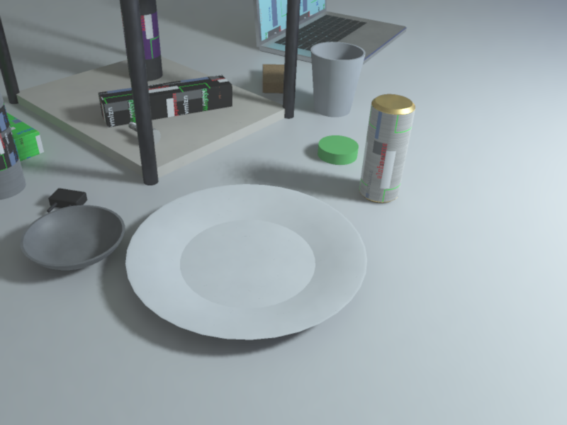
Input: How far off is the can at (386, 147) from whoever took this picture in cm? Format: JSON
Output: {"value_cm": 66.8}
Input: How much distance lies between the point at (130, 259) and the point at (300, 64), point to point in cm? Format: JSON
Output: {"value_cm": 68.1}
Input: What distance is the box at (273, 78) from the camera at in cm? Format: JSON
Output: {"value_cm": 100.2}
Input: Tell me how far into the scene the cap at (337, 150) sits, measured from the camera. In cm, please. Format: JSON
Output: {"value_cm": 79.5}
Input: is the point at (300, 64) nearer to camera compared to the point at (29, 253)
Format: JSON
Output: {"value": false}
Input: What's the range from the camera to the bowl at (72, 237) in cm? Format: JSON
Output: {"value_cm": 62.9}
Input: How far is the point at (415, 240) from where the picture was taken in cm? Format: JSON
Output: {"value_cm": 65.8}
